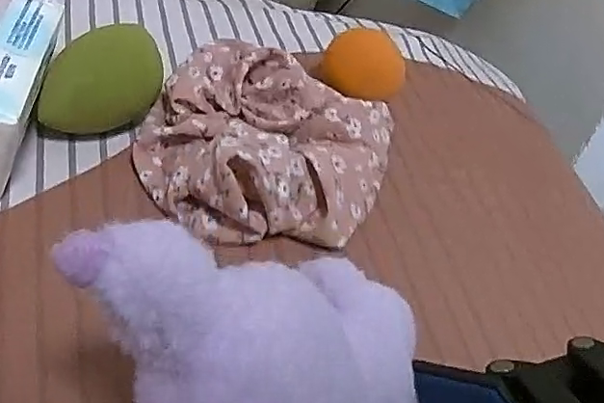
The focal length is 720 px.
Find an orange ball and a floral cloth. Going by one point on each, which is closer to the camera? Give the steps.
Orange ball: at (360, 61), depth ~ 32.3 cm
Floral cloth: at (262, 146), depth ~ 25.5 cm
Compare the depths: 25.5 < 32.3
Closer to the camera: floral cloth
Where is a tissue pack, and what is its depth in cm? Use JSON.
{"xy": [8, 95], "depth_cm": 21.7}
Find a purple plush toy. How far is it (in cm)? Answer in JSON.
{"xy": [255, 377], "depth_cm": 13.3}
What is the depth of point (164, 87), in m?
0.28
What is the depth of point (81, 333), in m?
0.22
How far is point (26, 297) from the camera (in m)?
0.22
